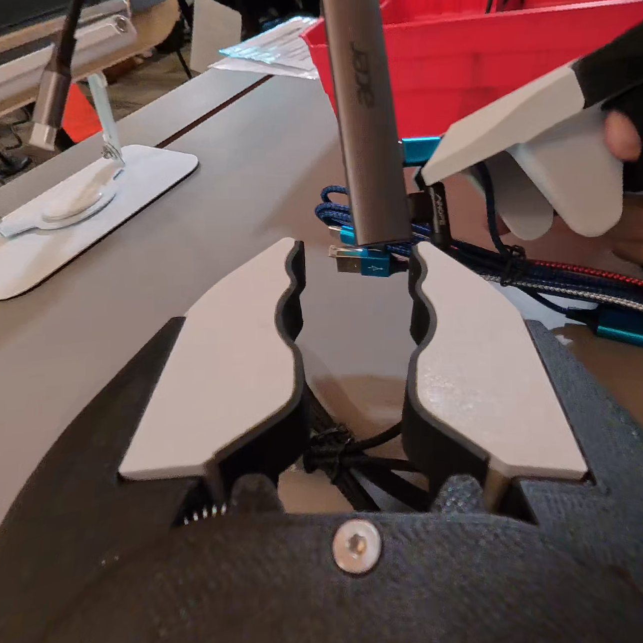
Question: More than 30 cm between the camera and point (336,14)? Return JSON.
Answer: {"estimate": false}

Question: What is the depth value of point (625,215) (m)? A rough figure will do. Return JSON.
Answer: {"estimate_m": 0.16}

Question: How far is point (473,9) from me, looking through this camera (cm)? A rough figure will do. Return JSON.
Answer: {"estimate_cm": 38}

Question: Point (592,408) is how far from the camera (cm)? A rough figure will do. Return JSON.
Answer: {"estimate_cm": 7}

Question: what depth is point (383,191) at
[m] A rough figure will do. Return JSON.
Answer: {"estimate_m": 0.14}

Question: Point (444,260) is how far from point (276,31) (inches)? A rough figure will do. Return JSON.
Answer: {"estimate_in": 33}

